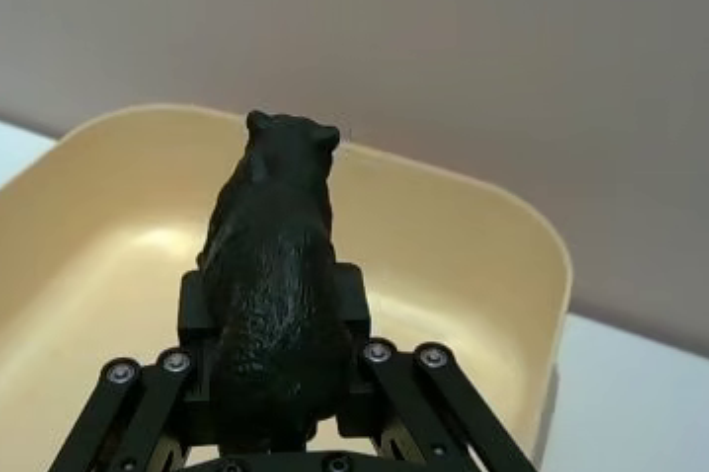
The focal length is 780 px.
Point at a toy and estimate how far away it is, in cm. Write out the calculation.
Location: (275, 236)
Endpoints: (205, 286), (335, 276)
Apparent size = sqrt((335 - 205)^2 + (286 - 276)^2) = 130 px
Physical size: about 2.6 cm
Distance = focal length * physical size / apparent size = 780 * 2.6 / 130 = 15.6 cm
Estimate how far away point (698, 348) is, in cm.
36.3
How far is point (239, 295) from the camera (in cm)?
15.0
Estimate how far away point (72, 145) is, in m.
0.386
